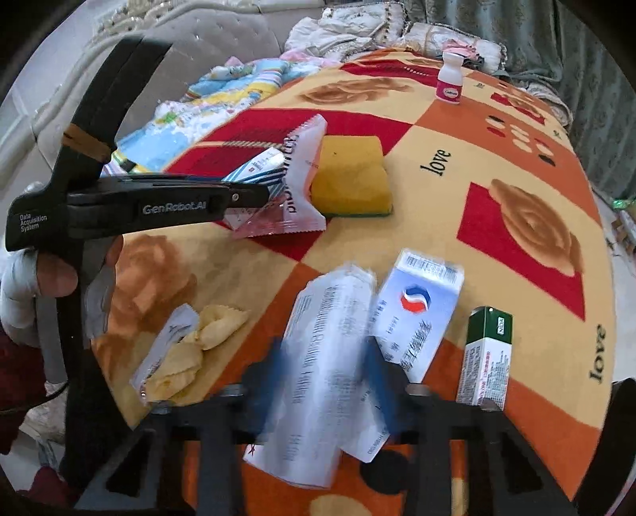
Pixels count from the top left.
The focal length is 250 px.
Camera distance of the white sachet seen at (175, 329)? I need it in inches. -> ~6.0 in.
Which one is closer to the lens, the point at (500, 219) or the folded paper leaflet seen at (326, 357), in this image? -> The folded paper leaflet seen at (326, 357).
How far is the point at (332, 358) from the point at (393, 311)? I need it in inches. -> ~1.9 in.
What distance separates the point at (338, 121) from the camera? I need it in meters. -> ~0.288 m.
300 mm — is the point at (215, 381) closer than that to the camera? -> Yes.
